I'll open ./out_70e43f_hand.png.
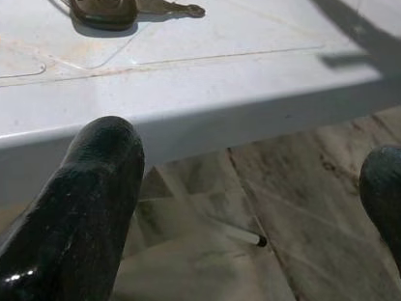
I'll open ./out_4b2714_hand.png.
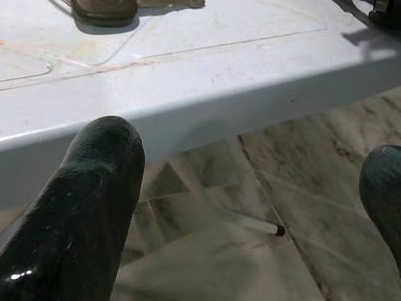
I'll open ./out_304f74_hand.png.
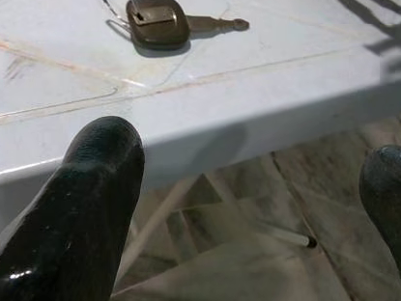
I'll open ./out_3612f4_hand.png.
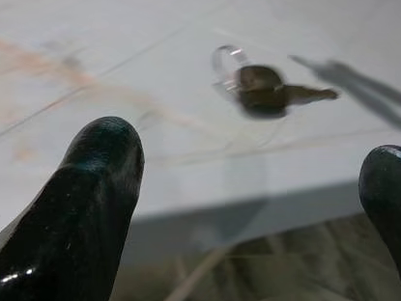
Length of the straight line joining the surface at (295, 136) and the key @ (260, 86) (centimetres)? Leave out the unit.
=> 3.7
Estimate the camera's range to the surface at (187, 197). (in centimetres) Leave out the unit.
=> 19.4
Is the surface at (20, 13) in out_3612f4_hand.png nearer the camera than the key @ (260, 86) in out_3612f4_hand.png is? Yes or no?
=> no
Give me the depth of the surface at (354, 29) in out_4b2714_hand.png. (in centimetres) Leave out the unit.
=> 24.3
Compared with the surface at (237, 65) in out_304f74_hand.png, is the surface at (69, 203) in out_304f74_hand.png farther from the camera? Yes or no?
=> no
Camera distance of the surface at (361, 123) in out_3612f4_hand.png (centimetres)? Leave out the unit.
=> 24.9
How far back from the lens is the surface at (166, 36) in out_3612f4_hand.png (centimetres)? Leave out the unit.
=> 30.0
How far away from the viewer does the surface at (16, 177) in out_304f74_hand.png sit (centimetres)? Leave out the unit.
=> 15.6
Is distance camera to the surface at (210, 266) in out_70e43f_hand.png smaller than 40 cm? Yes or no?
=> no
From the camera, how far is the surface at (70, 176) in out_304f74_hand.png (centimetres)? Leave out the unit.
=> 7.4
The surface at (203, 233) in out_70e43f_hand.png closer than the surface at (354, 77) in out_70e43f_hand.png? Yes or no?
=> no
